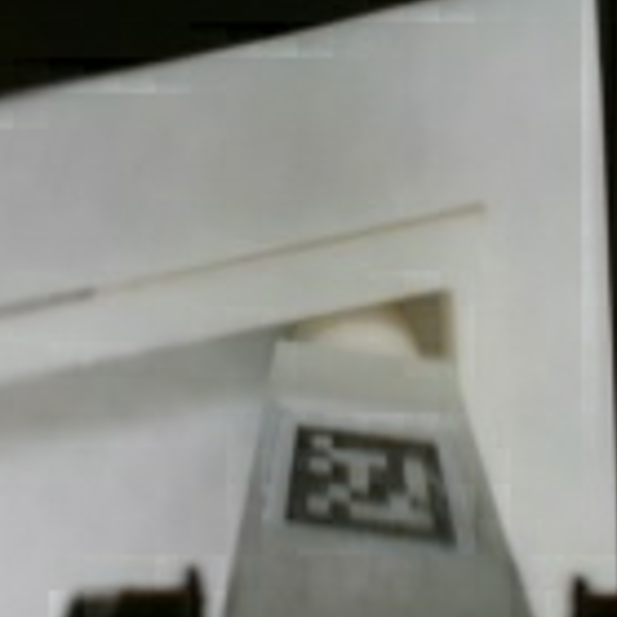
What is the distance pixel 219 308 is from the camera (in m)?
0.122

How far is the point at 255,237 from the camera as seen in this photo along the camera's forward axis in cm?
12.0

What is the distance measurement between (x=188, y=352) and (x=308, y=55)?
0.168ft

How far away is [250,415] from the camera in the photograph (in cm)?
15.1

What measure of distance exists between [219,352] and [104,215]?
0.116 ft

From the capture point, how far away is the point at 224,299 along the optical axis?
12.1 centimetres

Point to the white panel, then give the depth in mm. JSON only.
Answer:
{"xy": [104, 264], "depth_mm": 122}

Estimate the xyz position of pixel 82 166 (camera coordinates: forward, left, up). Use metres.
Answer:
(0.120, 0.038, 0.014)

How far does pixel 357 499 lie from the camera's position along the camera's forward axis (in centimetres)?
8.0

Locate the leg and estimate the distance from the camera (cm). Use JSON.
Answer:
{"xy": [370, 508], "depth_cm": 7.9}

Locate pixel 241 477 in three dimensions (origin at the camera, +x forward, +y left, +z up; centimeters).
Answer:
(15.3, 1.4, -2.0)

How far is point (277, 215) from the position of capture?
119 mm

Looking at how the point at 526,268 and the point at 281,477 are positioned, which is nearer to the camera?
the point at 281,477

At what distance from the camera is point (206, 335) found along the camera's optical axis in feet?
0.401

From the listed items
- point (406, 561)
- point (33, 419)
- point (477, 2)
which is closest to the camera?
point (406, 561)

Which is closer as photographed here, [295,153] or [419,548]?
[419,548]

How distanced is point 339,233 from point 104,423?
0.206ft

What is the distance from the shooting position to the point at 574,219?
116 mm

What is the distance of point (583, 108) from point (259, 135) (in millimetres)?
54
